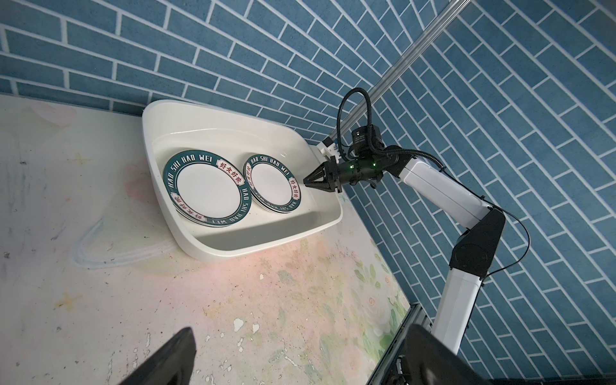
<question>What distance separates the plate at (208, 190) from the camera, in inches?</question>
<answer>Approx. 18 inches</answer>
<question>Where is the plate at (208, 190) left-right relative to the gripper fingers, and how far, in inches?</question>
<answer>Left: 8 inches</answer>
